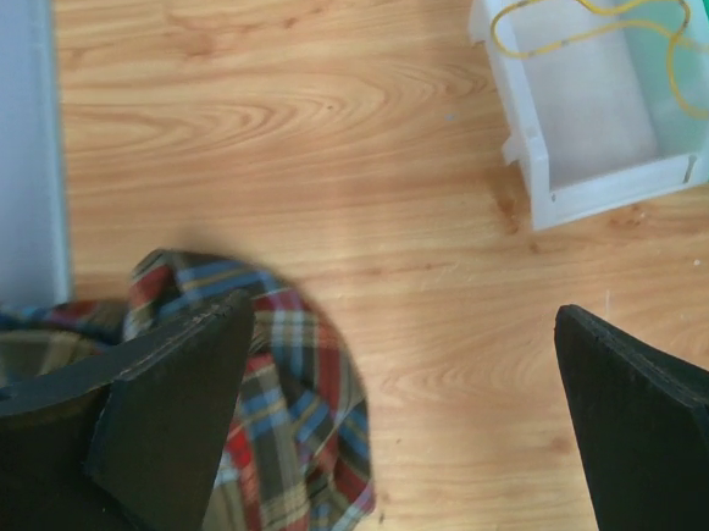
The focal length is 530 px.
Query: Suppose the white bin at pixel (x=609, y=149) gets nudged to the left in the picture; would it end up more centred?
1: yes 2: no
Result: 1
Query: To drag the white bin at pixel (x=609, y=149) away from the centre of the photo, which way should it be pulled, right or left?
1: right 2: left
Result: 1
